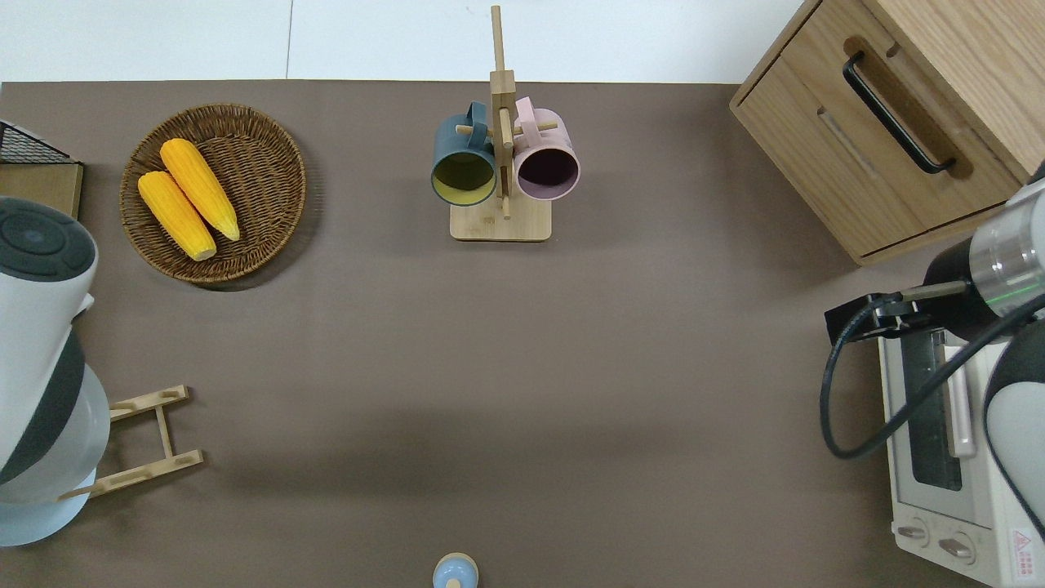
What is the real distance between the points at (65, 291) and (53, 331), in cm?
2.7
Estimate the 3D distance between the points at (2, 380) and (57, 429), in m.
0.05
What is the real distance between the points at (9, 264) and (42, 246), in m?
0.02
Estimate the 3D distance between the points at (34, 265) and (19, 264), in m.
0.007
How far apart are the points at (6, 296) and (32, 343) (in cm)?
3.1
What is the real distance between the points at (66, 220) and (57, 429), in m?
0.14
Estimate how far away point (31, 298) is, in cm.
33.9
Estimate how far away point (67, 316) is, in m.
0.37
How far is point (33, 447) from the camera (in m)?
0.34
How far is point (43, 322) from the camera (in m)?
0.35
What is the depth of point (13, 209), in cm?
35.0
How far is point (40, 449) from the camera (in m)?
0.35
